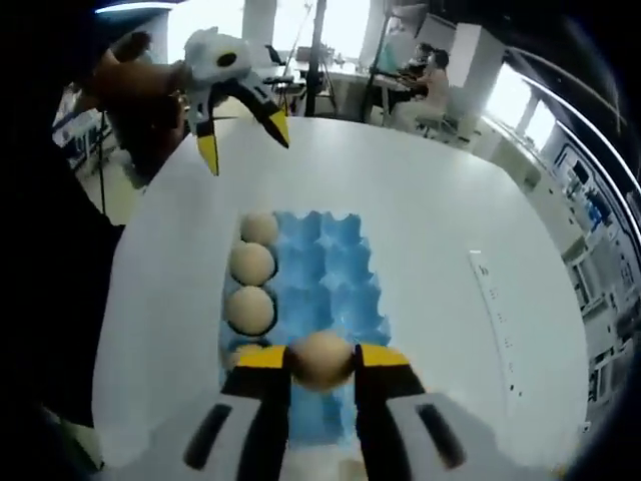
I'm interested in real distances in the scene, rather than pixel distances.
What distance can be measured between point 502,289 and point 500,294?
0.050ft

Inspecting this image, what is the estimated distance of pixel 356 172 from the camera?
36.2 cm

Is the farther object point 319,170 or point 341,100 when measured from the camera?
point 341,100

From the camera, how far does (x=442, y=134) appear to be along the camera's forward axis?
1.693 meters

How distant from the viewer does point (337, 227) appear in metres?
0.253

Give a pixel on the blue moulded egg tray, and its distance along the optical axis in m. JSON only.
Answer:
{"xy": [346, 280], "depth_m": 0.207}

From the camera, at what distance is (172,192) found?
280 mm

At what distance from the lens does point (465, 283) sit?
252 mm

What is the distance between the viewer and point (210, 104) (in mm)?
183

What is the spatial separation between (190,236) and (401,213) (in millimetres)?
308

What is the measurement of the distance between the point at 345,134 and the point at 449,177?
276 mm

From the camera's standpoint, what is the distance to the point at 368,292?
196mm

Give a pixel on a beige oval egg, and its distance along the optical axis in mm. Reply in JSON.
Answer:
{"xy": [322, 359], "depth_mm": 98}

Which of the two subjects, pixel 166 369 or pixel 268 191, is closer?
pixel 166 369

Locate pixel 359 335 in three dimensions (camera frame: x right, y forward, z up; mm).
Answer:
(32, 173, -78)

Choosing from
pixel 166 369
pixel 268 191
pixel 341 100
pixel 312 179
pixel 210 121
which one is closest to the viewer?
pixel 166 369

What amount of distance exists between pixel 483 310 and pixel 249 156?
1.536 feet

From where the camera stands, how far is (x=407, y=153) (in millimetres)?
454

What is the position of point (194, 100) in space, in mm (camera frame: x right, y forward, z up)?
(-153, 172, 175)
